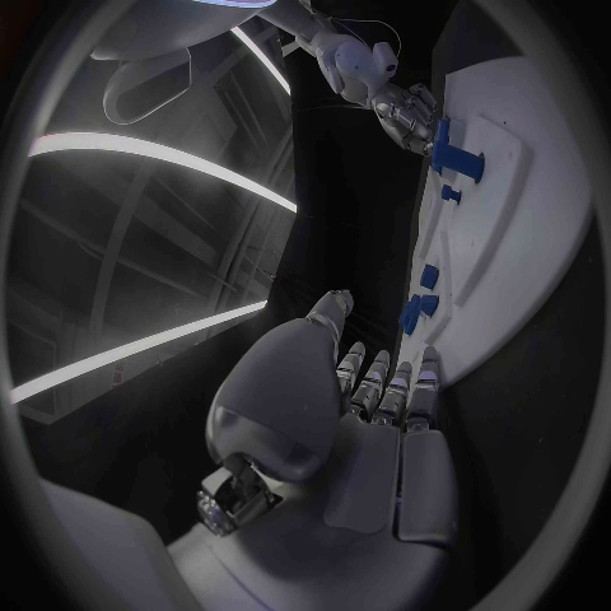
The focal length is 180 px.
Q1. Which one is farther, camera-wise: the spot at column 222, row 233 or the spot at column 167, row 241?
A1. spot at column 222, row 233

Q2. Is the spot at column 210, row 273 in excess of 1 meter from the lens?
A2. Yes

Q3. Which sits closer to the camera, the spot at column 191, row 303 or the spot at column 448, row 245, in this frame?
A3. spot at column 448, row 245

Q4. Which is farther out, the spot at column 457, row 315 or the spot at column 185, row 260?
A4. spot at column 185, row 260

